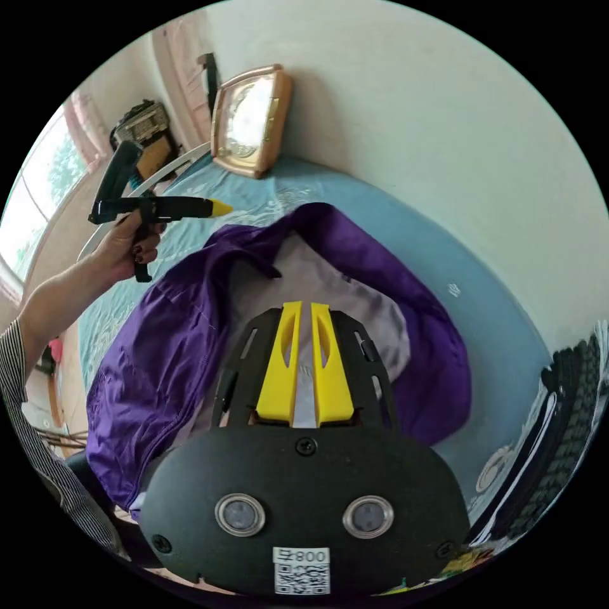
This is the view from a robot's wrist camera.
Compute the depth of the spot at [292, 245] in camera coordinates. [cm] 33.2 cm
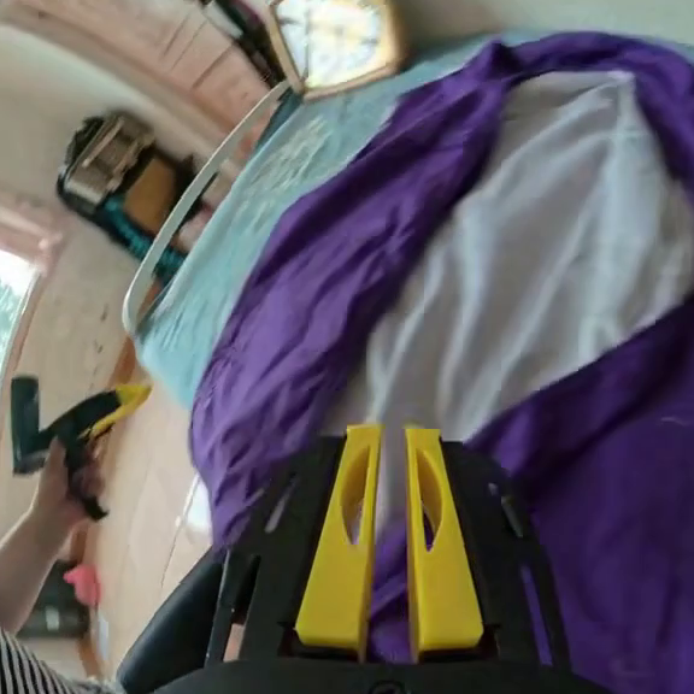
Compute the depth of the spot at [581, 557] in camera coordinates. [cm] 17.2 cm
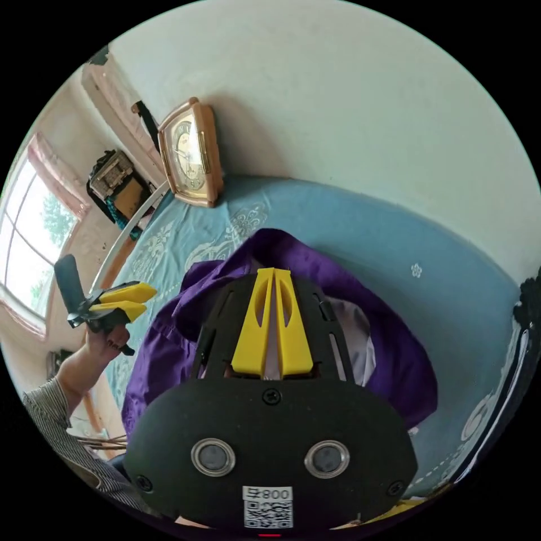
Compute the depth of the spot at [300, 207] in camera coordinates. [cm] 38.4 cm
